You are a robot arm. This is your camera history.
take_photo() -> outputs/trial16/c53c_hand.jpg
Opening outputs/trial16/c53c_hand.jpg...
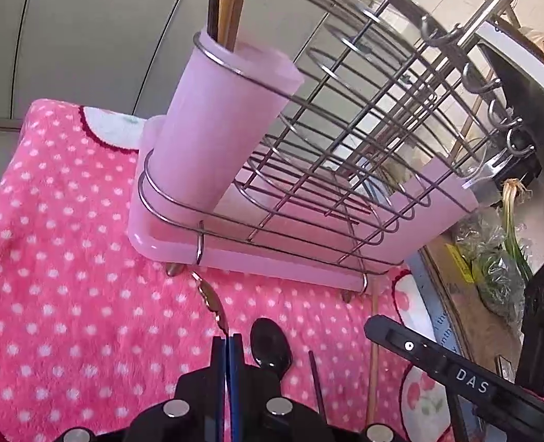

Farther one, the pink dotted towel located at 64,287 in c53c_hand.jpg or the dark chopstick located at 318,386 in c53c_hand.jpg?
the dark chopstick
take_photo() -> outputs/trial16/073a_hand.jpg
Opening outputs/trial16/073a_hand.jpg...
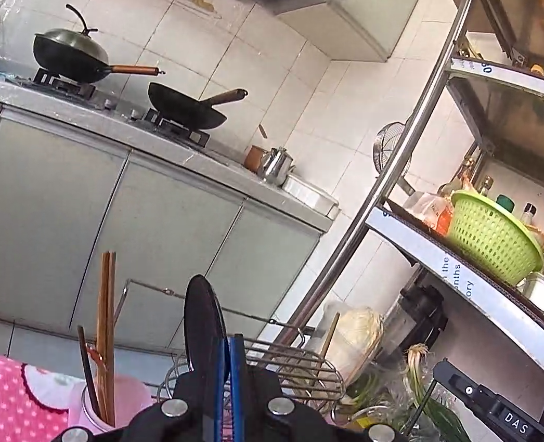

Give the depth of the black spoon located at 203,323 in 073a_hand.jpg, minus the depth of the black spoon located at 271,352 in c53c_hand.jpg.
-10.6 cm
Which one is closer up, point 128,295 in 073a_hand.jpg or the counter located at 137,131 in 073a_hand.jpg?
the counter located at 137,131 in 073a_hand.jpg
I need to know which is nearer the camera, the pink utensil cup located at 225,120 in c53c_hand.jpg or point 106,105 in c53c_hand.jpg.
the pink utensil cup located at 225,120 in c53c_hand.jpg
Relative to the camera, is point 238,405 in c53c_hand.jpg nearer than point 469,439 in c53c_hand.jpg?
yes
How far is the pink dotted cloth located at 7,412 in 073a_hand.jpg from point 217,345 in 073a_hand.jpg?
34.2 cm
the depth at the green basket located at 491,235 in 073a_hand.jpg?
40.5 cm
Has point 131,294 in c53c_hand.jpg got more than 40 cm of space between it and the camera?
no
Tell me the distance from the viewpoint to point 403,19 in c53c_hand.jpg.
89.7 cm
